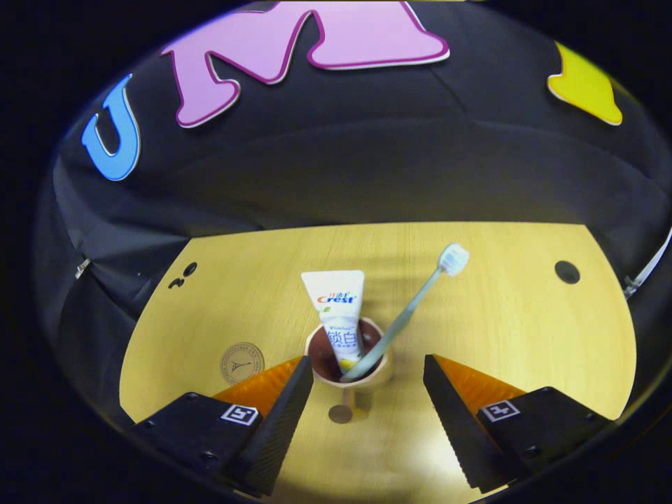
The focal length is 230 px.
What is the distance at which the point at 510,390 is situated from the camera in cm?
6.2

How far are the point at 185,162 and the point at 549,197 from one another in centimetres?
64.2

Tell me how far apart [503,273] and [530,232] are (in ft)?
0.476

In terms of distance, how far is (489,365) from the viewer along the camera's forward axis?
0.194m

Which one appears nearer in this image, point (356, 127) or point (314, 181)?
point (356, 127)

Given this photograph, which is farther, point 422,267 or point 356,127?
point 422,267

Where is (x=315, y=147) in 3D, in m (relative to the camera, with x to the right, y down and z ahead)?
(-0.032, -0.161, 0.275)

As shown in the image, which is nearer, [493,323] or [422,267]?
[493,323]

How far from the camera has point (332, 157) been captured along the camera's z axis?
28.9 cm

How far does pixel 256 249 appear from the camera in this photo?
51.3 centimetres

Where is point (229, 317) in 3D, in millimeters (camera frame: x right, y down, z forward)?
(-207, 137, 379)

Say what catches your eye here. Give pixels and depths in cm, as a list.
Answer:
- desktop (510, 330): 21.5 cm

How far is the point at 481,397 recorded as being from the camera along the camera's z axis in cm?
6.6

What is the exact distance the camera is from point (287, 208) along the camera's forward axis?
1.425ft

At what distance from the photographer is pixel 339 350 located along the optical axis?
19.2 cm

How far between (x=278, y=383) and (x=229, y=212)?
1.528ft

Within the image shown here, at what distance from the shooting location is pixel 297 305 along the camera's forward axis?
0.359 meters

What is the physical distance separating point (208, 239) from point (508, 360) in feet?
2.598
